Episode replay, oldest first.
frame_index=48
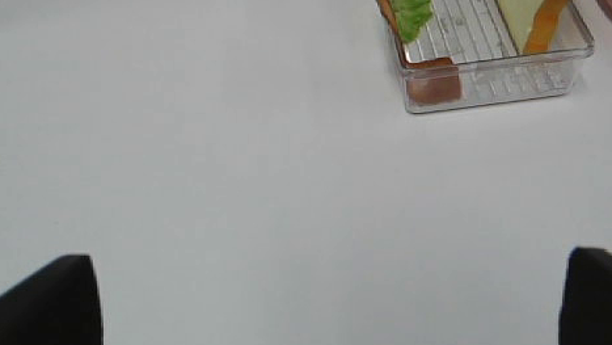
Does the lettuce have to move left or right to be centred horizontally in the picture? left
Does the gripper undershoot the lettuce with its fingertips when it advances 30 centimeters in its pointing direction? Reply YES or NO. YES
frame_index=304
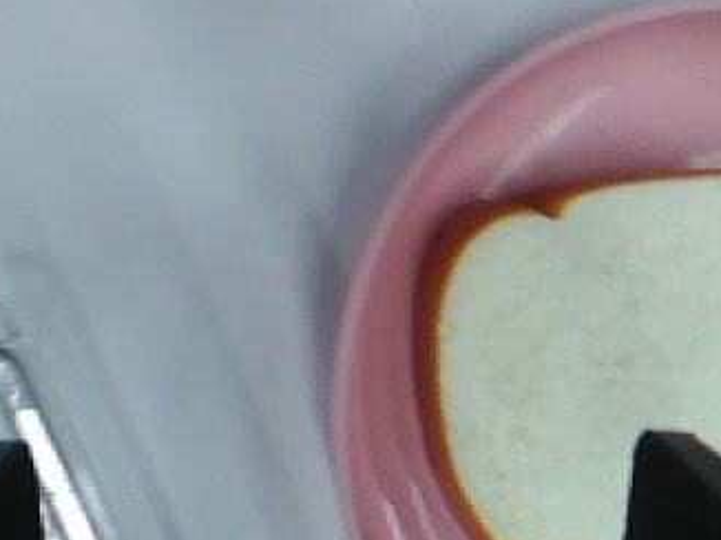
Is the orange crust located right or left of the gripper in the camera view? right
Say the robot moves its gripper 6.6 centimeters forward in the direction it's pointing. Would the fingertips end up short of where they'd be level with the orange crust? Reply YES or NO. YES
